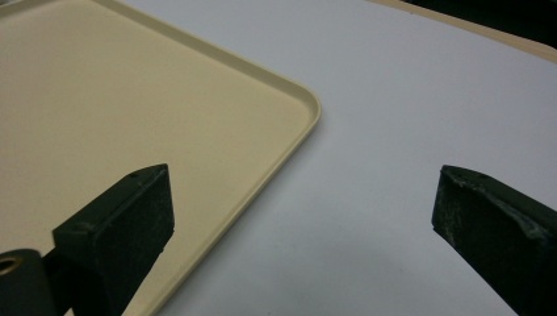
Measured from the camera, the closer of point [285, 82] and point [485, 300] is point [485, 300].
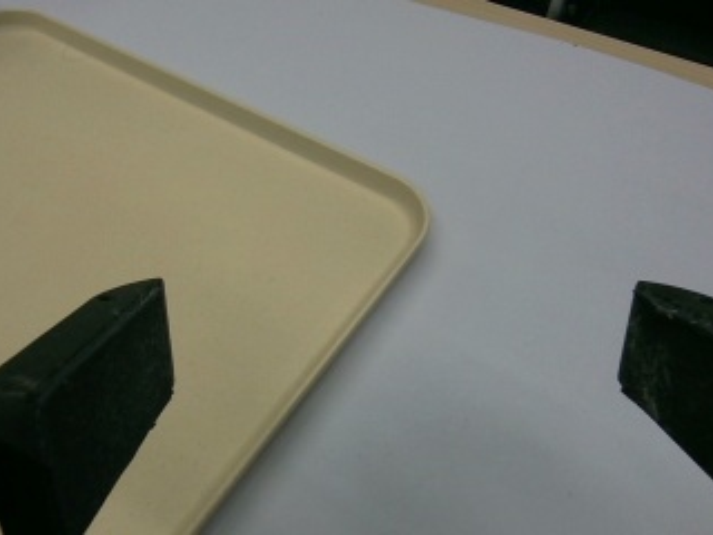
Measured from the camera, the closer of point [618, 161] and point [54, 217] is point [54, 217].
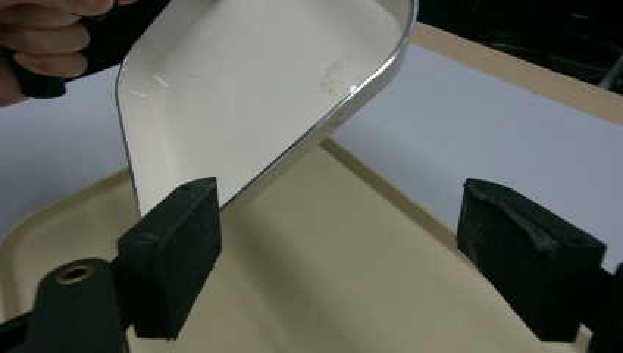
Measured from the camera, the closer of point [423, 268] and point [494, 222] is point [494, 222].
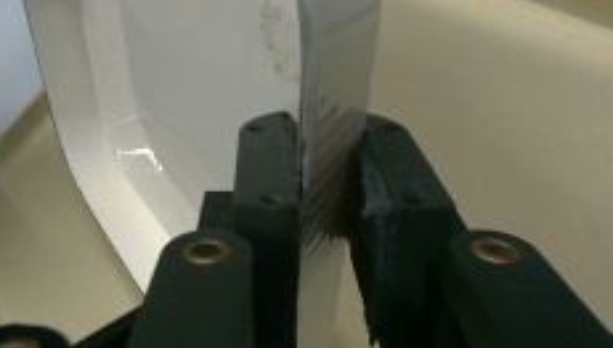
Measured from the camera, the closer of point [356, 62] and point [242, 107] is point [356, 62].
